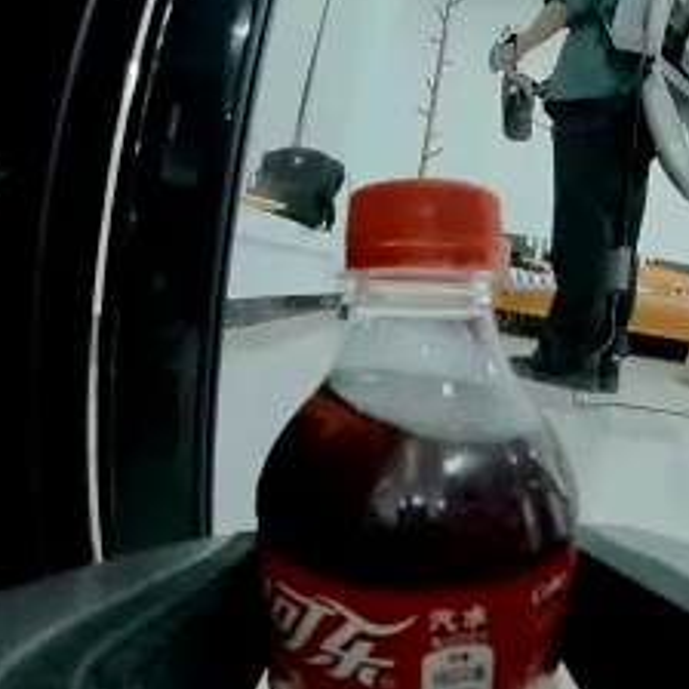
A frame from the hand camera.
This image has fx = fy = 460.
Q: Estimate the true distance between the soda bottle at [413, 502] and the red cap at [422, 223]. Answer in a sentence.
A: They're about 4.3 cm apart.
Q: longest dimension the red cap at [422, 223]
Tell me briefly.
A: 2.6 cm or so.
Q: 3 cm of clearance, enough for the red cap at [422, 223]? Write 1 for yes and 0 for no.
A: 1
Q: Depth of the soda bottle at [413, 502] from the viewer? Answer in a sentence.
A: I'd say 6.4 cm.
